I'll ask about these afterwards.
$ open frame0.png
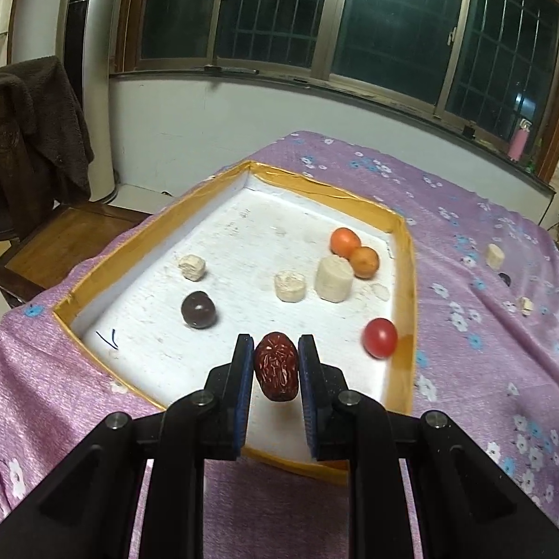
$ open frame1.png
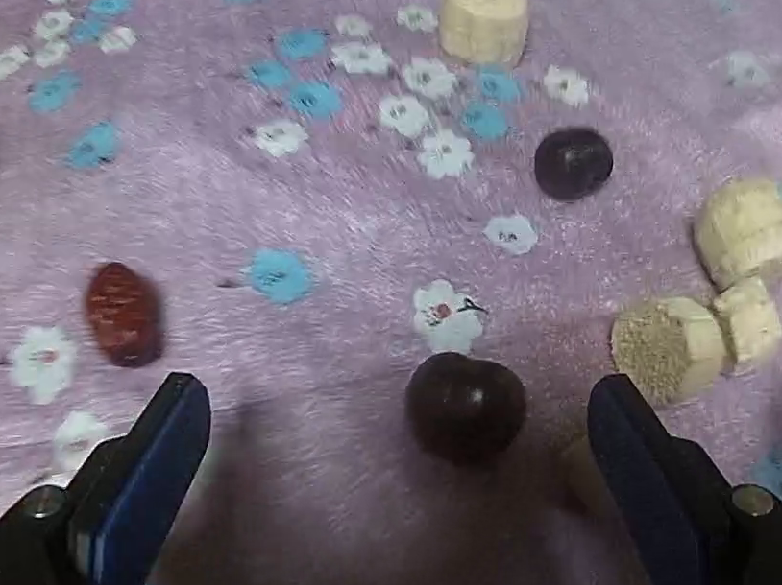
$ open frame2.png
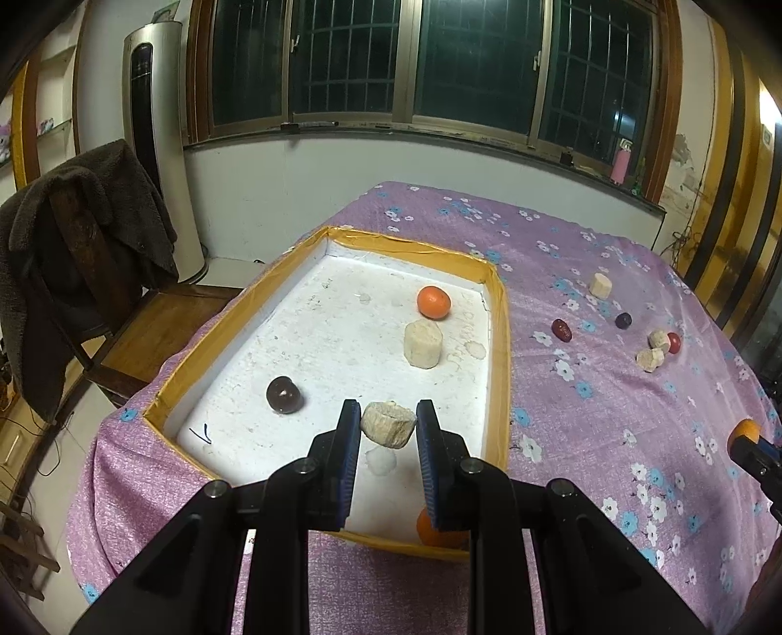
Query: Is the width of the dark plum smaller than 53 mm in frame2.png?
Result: yes
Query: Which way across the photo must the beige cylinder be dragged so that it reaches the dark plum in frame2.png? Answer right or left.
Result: left
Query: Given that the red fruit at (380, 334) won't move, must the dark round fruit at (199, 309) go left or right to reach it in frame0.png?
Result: right
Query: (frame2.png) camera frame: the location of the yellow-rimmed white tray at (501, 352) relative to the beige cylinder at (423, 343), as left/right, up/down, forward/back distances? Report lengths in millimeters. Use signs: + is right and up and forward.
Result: (67, -8, 4)
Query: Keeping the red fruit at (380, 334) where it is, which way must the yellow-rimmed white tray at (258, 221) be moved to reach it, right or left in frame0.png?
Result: right
